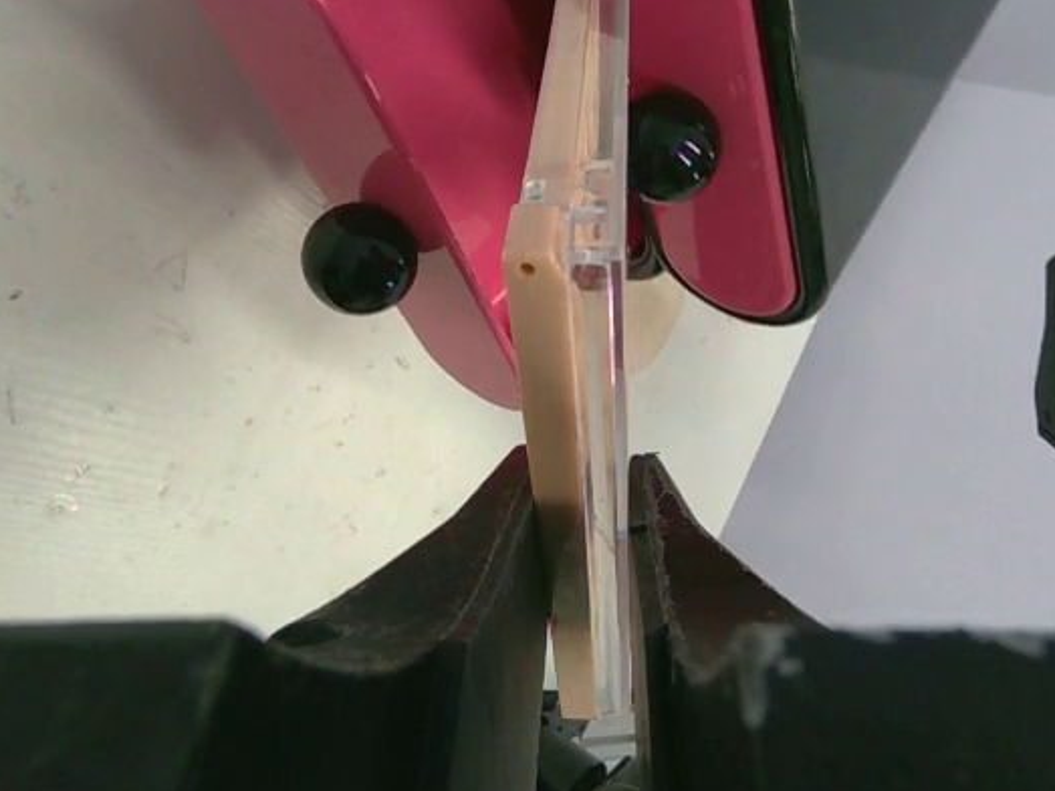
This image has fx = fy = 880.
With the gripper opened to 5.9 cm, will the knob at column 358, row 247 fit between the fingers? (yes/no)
yes
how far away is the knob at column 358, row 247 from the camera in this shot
23.2 cm
